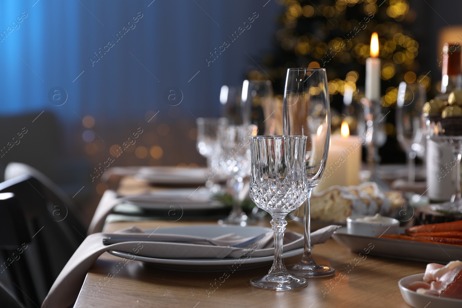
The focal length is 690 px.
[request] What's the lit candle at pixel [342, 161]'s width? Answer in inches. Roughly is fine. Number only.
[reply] 2
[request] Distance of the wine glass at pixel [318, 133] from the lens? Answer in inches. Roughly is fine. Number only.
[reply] 32
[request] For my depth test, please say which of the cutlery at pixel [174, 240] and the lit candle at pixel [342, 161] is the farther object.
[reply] lit candle
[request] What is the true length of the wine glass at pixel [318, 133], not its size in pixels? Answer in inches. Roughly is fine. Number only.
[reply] 9
